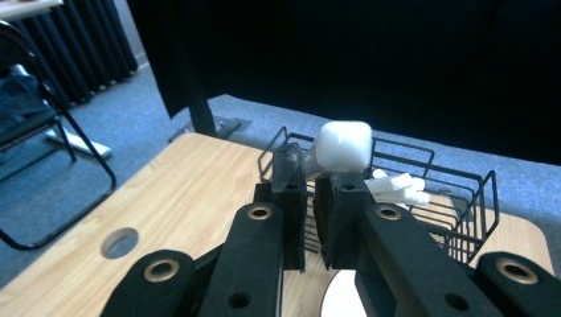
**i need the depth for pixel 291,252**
~0.08m

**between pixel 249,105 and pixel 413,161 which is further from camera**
pixel 249,105

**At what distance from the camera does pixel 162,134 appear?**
~1.66m

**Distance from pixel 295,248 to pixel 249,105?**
~1.82m

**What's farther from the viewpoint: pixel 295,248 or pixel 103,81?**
pixel 103,81

